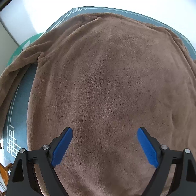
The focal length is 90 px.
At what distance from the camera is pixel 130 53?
0.565ft

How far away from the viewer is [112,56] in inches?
6.61

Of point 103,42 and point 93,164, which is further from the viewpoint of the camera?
point 103,42

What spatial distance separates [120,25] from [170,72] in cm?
19.2

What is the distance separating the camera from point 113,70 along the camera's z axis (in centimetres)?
15.9

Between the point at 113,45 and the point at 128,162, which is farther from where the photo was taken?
the point at 113,45

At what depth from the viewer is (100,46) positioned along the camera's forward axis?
0.18 metres

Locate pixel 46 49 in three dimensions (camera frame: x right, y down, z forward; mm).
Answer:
(-134, -124, 187)

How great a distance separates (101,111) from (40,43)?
25.5 centimetres

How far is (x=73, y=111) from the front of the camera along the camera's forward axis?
137 millimetres

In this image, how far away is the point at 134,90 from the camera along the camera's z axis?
14.5 cm

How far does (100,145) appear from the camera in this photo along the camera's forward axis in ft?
0.40

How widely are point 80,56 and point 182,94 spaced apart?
0.23 m

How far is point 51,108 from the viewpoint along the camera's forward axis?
13.9cm

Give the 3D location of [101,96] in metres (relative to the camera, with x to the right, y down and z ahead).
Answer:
(0.006, -0.003, 0.140)

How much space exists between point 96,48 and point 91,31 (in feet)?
0.25
